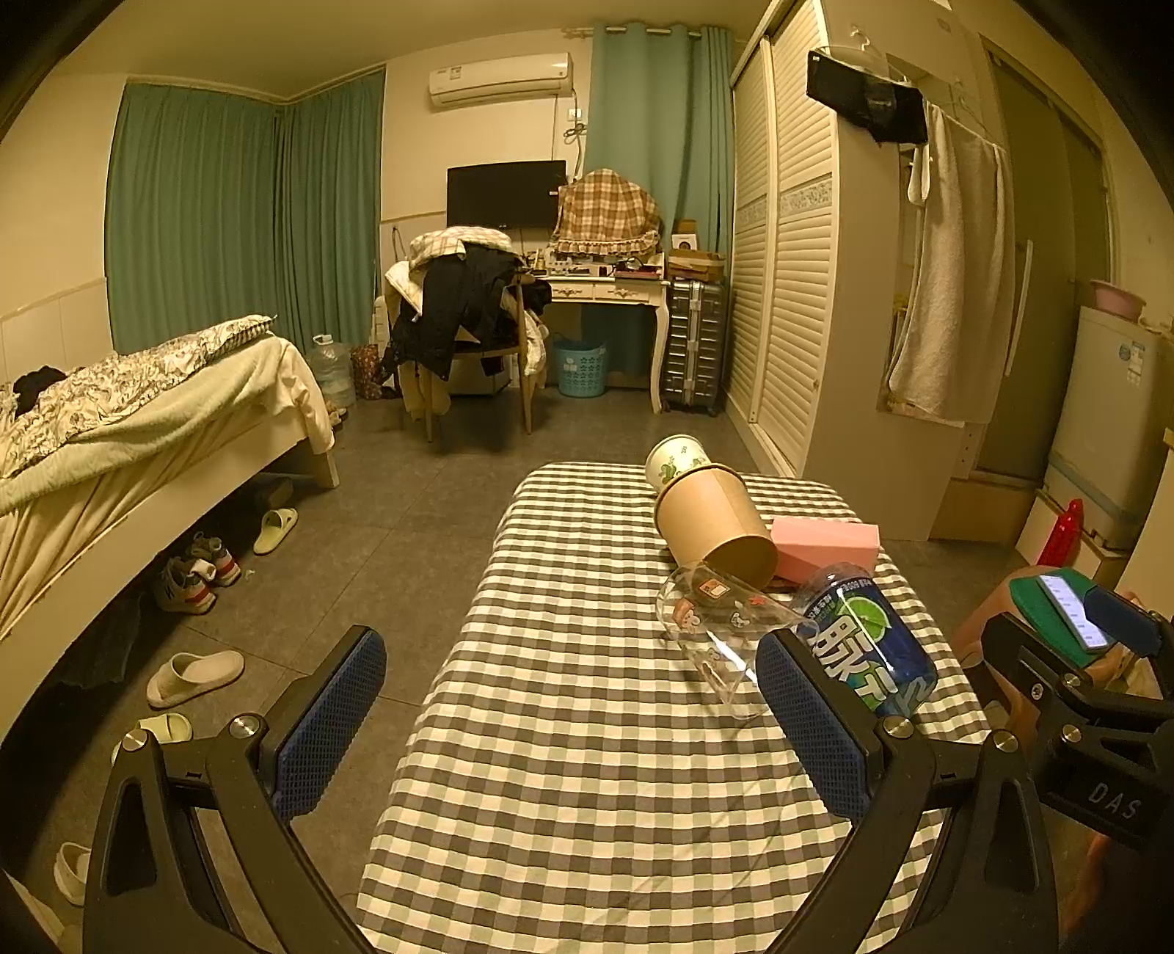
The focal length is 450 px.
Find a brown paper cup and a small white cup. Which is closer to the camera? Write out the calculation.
Brown paper cup: at (706, 518), depth ≈ 31.9 cm
Small white cup: at (679, 455), depth ≈ 43.7 cm
Depths: 31.9 < 43.7
Closer to the camera: brown paper cup
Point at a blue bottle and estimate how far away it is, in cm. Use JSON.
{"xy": [866, 647], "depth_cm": 20.8}
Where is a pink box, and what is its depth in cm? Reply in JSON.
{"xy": [808, 544], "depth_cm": 32.2}
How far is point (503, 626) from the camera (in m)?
0.311
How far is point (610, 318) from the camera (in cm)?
242.6
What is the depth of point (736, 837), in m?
0.170
